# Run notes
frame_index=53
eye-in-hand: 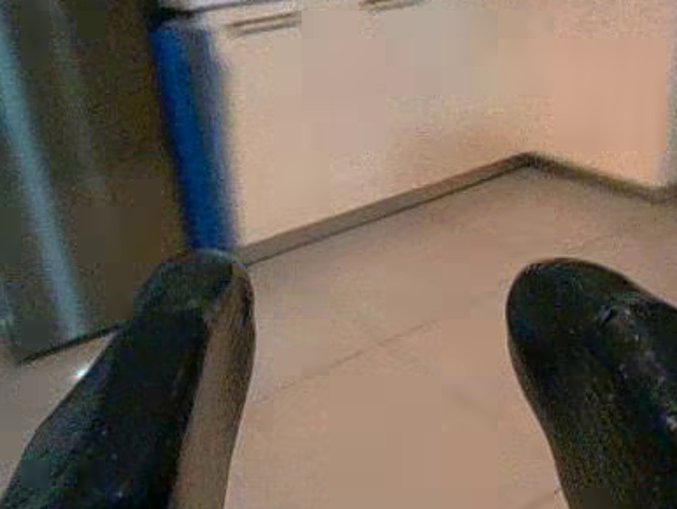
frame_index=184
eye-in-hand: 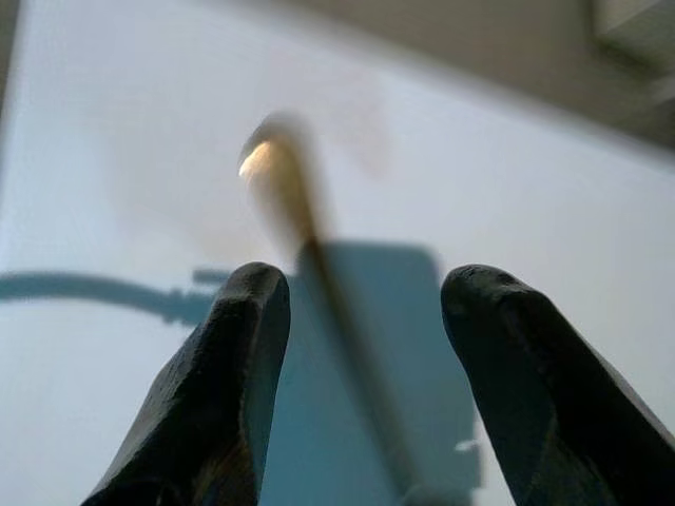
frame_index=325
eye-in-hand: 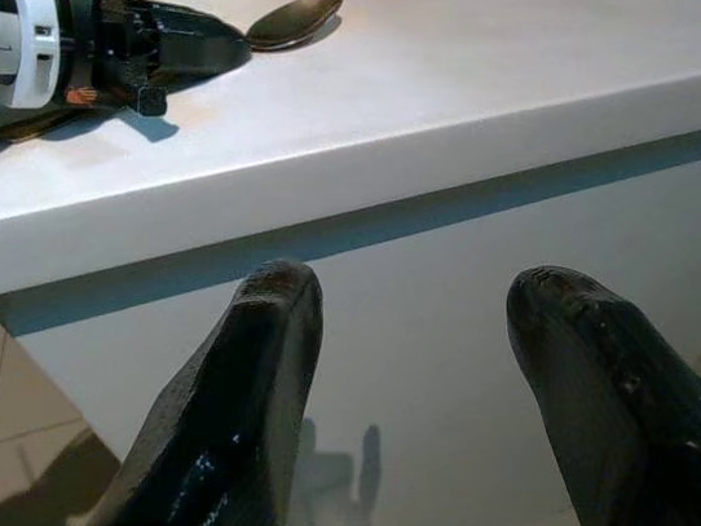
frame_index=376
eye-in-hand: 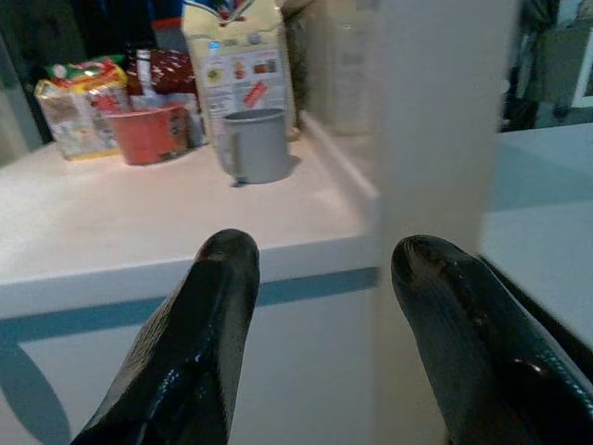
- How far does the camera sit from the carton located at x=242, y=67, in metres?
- Roughly 0.564 m
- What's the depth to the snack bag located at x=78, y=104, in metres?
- Roughly 0.639 m
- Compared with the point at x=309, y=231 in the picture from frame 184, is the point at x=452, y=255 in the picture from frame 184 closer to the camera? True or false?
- False
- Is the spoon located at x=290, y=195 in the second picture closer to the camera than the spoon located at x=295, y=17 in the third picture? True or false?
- True
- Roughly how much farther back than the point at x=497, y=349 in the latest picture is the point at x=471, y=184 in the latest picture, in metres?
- Roughly 0.255 m
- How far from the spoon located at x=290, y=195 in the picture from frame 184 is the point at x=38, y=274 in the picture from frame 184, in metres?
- Roughly 0.063 m
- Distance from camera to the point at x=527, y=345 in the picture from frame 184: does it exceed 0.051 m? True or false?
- True
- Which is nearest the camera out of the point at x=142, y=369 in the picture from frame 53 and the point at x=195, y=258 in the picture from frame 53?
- The point at x=142, y=369 in the picture from frame 53
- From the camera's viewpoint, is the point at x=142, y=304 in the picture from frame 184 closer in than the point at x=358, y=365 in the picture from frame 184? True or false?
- True
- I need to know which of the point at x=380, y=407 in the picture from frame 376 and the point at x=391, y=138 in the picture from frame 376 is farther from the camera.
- The point at x=380, y=407 in the picture from frame 376
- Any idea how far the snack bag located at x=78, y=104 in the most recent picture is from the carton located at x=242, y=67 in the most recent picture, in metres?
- Roughly 0.301 m
